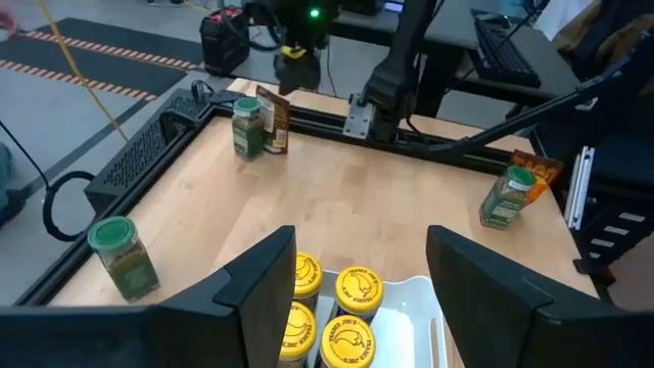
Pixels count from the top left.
Distance the end effector must still advance to draw even with the green-lidded jar at (114,241)?
[A] 0.020 m
[B] 0.094 m
[C] 0.203 m
[D] 0.043 m
C
Distance the end effector must still advance to draw even with the yellow-lidded spice jar at (300,332)?
[A] 0.042 m
[B] 0.132 m
[C] 0.235 m
[D] 0.074 m
B
Distance the end effector must still advance to draw even with the lid at (348,338)?
[A] 0.077 m
[B] 0.132 m
B
The green-lidded jar at (114,241), left of the hand or right of it?
[A] left
[B] right
A
Gripper needs to face the yellow-lidded spice jar at (300,332). What's the shift across and up/down?
[A] 0.036 m to the left, 0.163 m up
[B] 0.036 m to the right, 0.163 m up
[C] 0.036 m to the right, 0.163 m down
[D] 0.036 m to the left, 0.163 m down
D
